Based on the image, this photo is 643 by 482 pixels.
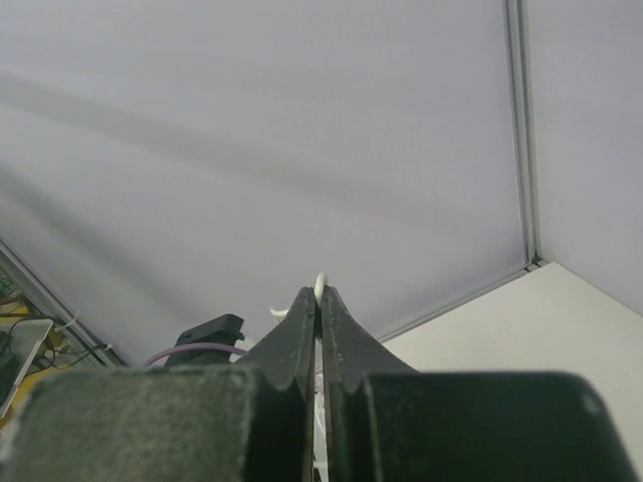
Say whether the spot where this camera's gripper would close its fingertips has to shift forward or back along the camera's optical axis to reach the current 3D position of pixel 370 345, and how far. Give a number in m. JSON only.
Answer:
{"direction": "back", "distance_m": 0.061}

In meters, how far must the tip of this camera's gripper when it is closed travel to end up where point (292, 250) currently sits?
0.691

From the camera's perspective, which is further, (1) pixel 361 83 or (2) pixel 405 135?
(2) pixel 405 135

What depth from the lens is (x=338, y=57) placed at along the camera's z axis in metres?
0.678

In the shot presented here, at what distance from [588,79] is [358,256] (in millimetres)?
529

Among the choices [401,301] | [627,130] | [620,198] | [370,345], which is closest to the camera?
[370,345]

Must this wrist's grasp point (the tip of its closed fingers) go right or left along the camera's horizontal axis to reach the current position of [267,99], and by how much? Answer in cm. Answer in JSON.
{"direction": "left", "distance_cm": 9.5}

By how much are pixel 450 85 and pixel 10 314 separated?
956 millimetres

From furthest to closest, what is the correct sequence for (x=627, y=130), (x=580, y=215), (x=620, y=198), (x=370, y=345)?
(x=580, y=215) → (x=620, y=198) → (x=627, y=130) → (x=370, y=345)

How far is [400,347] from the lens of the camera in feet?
2.992

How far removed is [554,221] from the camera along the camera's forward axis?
34.99 inches

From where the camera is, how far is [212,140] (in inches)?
27.25

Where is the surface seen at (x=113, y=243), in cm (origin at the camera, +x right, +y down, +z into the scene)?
(-39.6, -0.5, 73.7)

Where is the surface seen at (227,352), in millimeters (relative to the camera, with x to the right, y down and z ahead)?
(-119, 134, 491)

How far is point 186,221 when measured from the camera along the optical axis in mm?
750

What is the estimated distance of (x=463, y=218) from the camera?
0.910 meters

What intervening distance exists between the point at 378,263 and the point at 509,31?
528 mm

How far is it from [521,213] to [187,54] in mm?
801

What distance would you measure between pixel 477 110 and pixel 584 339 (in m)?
0.501

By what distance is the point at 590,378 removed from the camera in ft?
2.292

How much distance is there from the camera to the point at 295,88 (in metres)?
0.686

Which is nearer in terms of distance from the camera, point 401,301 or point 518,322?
point 518,322

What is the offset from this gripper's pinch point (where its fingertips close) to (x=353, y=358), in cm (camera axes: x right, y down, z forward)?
(0.8, 0.5, -6.9)

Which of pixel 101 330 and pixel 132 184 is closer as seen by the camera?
pixel 132 184

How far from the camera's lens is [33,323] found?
2.418 feet

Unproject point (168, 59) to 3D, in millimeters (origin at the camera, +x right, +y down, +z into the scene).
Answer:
(-246, -297, 619)

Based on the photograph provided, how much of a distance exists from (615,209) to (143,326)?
3.144 feet
